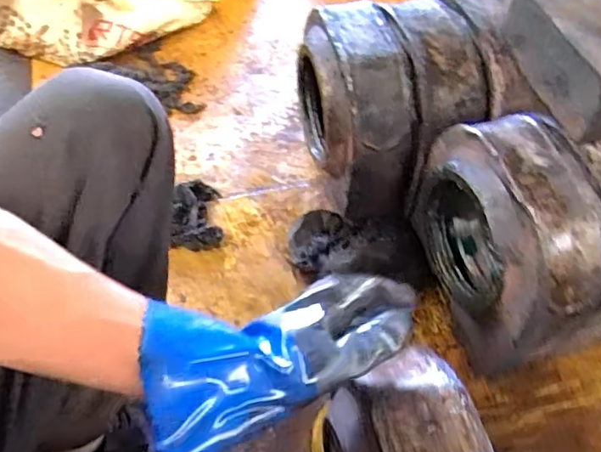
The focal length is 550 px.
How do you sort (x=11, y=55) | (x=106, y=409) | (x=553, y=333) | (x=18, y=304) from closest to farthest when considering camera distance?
(x=18, y=304)
(x=106, y=409)
(x=553, y=333)
(x=11, y=55)

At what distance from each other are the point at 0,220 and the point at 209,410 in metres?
0.187

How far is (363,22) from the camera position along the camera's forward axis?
824 millimetres

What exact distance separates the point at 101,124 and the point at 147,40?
0.926 meters

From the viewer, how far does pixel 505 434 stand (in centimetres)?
77.6

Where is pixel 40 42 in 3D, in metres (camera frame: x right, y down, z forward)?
(-0.554, -0.389, 1.173)

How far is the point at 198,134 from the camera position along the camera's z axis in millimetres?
1106

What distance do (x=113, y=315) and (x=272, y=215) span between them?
0.629 metres

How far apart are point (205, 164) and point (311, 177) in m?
0.209

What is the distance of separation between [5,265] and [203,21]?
1.054m

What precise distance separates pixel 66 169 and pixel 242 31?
36.63 inches

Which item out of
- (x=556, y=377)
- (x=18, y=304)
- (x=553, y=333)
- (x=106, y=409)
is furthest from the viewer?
(x=556, y=377)

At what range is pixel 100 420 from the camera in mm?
643

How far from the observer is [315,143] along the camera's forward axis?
0.997 meters

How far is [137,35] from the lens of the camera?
121.1cm

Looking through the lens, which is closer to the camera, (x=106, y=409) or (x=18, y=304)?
(x=18, y=304)

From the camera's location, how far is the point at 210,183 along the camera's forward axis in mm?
1029

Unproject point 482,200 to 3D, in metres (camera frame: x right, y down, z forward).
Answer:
(0.224, -0.031, 0.683)

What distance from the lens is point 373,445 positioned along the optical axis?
48.3 centimetres

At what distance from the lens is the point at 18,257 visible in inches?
13.92

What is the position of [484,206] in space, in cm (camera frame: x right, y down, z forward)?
(22.4, -2.3, 67.6)

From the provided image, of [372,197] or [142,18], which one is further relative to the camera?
[142,18]

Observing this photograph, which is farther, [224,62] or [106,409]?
[224,62]
